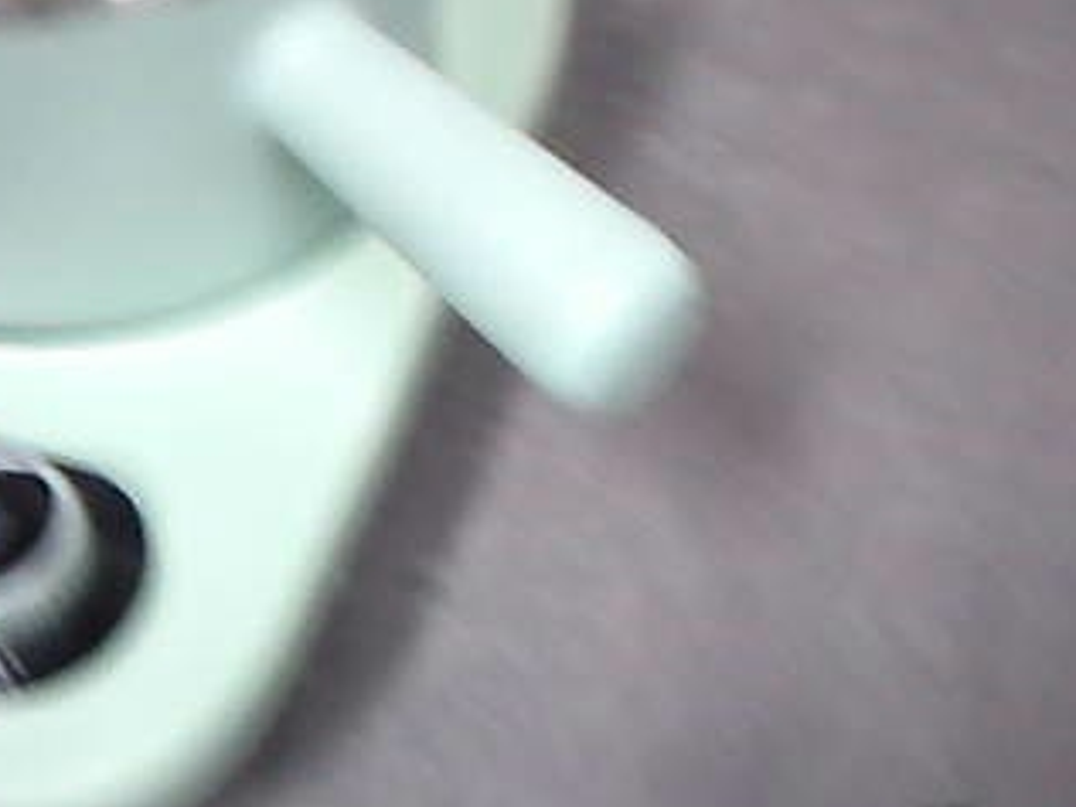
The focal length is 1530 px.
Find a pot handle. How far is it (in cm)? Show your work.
Pixel: (539, 257)
Opposite edges: (271, 27), (672, 370)
Size in pixels = sqrt((672 - 271)^2 + (370 - 27)^2) = 528 px
Actual size ≈ 8.9 cm
Distance = focal length * actual size / size in pixels = 1530 * 8.9 / 528 = 25.8 cm
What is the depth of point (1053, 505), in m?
0.366
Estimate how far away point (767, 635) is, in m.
0.345
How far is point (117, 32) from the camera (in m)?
0.245
